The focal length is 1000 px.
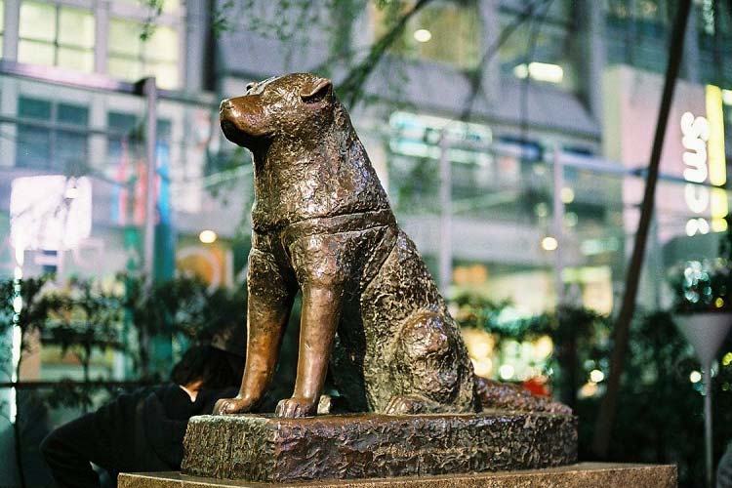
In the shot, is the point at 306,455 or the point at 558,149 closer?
the point at 306,455

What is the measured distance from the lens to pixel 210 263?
6.54 metres

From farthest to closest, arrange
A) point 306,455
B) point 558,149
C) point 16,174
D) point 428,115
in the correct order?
point 428,115, point 558,149, point 16,174, point 306,455

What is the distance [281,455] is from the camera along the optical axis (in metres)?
2.12

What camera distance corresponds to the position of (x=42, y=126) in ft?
18.4

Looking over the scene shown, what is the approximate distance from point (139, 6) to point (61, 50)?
91cm

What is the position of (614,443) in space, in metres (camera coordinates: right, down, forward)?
(1.77, 1.42, 7.16)

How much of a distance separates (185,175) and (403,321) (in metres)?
4.22

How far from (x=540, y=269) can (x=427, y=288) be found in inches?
244

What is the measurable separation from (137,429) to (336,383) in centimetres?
137

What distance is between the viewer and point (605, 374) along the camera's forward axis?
759 centimetres

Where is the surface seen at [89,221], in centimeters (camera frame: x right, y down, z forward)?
(-160, -13, 580)

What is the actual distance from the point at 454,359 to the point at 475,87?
415 centimetres

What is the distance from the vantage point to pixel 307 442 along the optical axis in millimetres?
2154

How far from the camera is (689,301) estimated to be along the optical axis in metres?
6.61

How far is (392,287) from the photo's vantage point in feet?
8.32

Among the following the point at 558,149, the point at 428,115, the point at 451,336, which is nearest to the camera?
the point at 451,336

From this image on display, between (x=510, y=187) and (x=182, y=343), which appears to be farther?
(x=510, y=187)

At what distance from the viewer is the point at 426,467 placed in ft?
7.67

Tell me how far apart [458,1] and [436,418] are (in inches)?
290

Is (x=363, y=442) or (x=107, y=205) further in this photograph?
(x=107, y=205)

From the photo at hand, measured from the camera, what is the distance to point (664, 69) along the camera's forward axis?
9.66 metres

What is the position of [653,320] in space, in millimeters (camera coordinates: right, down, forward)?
(2170, 578, 7582)
